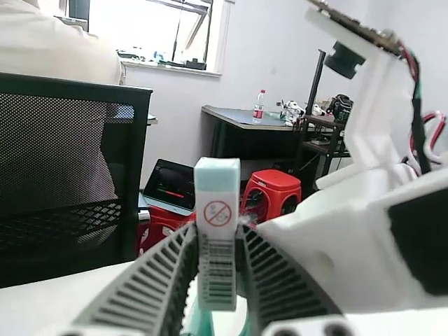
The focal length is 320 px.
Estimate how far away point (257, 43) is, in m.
2.61
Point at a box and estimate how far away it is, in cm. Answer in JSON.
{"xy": [217, 260], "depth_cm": 13.0}
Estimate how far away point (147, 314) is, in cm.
8.5
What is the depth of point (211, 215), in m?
0.13
